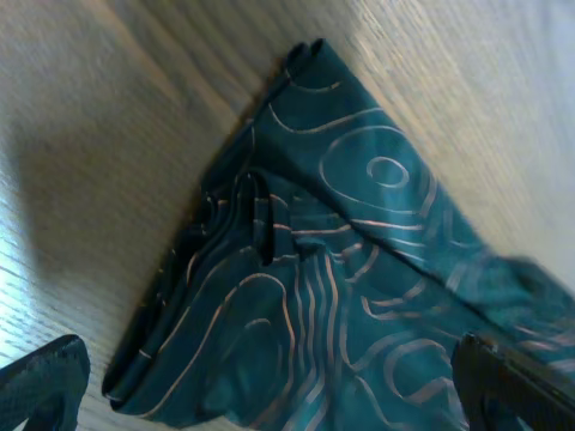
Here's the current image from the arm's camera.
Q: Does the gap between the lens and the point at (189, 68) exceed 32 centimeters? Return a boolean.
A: false
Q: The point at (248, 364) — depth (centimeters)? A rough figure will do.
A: around 19 centimeters
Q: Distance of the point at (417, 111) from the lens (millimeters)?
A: around 237 millimeters
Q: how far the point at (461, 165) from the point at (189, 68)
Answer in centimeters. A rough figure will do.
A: around 19 centimeters
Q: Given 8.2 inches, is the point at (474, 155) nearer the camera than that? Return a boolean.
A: false
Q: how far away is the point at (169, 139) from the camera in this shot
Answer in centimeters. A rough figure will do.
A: around 16 centimeters
